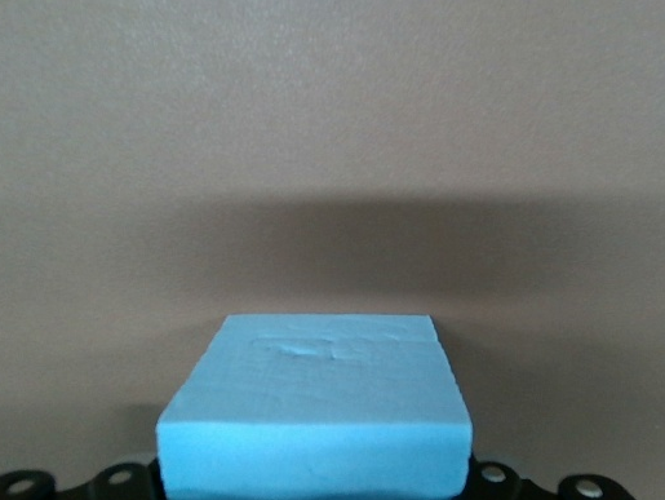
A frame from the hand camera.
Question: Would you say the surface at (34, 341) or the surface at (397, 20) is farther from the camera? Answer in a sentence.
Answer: Between the surface at (34, 341) and the surface at (397, 20), the object deeper in the scene is the surface at (34, 341).

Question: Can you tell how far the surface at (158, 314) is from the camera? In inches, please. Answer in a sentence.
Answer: In this image, the depth of the surface at (158, 314) is roughly 6.1 inches.

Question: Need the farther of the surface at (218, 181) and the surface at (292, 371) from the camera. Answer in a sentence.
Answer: Given the surface at (218, 181) and the surface at (292, 371), the farther one from the lens is the surface at (218, 181).

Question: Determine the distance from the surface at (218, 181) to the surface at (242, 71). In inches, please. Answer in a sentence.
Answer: The distance of the surface at (218, 181) from the surface at (242, 71) is about 1.3 inches.

